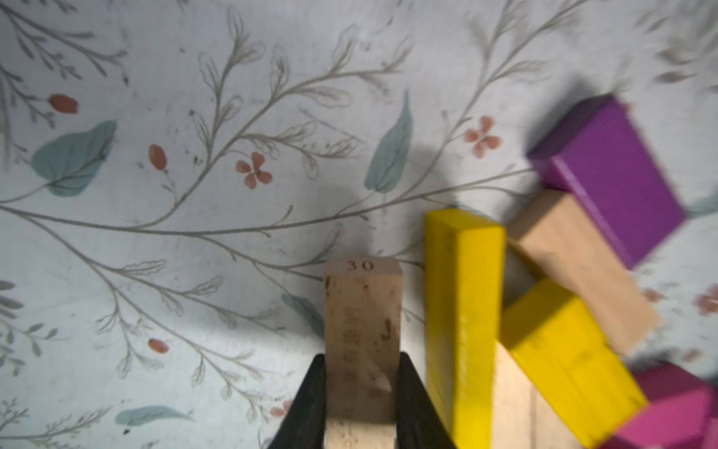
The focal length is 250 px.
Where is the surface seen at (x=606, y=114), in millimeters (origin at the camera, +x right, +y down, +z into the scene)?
(83, -34, 84)

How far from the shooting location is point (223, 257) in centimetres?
9.8

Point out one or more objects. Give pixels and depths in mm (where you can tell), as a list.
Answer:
- yellow block (462, 311): 79 mm
- tan block (363, 311)

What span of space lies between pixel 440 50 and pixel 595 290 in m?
0.105

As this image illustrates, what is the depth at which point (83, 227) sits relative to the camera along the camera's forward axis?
0.091m

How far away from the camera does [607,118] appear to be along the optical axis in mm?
84

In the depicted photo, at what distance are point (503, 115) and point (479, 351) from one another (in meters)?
0.079

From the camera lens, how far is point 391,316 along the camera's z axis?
7.6cm

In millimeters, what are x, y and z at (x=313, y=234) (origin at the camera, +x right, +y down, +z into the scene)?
(-18, 4, 99)

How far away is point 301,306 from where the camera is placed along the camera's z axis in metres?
0.105

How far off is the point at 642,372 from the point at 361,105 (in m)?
0.184

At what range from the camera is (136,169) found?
0.088m

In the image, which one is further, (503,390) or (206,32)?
(503,390)

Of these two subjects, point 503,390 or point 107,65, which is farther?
point 503,390

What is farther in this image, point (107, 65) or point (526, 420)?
point (526, 420)

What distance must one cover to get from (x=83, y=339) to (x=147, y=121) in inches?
3.37

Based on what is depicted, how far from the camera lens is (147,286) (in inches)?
3.84

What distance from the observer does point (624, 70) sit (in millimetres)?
95
